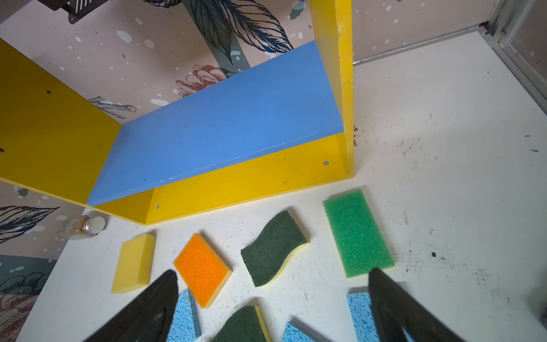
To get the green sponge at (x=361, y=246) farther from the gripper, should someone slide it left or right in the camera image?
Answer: right
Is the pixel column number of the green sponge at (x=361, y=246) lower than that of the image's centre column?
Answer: no
